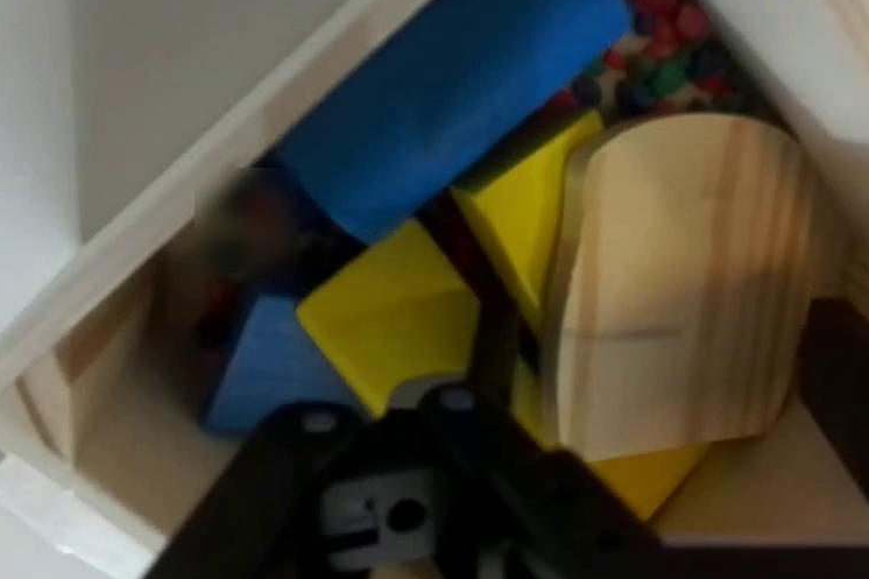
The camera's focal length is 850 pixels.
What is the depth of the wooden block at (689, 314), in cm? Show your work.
True size ≈ 7.0 cm
Endpoints: (668, 451), (722, 113)
Apparent size = √((722 - 668)² + (451 - 113)²) = 342 px
Distance from the camera = focal length · true size / apparent size = 850 · 7.0 / 342 = 17.4 cm
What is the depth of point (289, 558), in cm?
9.3
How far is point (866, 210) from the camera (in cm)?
16.5
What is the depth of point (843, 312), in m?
0.15
